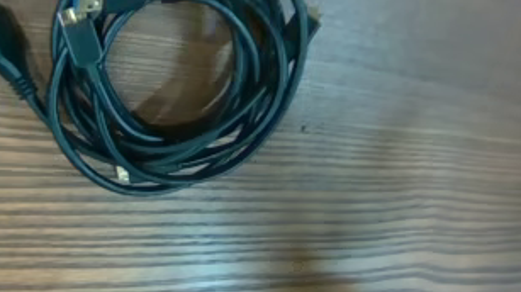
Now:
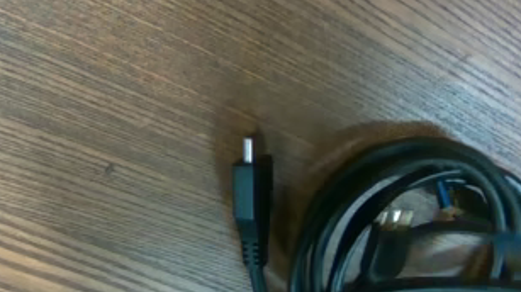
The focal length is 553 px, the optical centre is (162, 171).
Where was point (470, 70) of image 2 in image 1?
out of view
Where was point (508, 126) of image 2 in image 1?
out of view
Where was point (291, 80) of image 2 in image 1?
out of view
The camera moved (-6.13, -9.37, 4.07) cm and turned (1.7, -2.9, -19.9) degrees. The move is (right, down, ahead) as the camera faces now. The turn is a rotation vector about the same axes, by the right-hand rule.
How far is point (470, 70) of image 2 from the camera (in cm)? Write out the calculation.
In image 1: out of view, so can't triangulate
Estimated depth: about 21.6 cm
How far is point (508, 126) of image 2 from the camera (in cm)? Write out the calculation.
In image 1: out of view, so can't triangulate
Estimated depth: about 23.2 cm
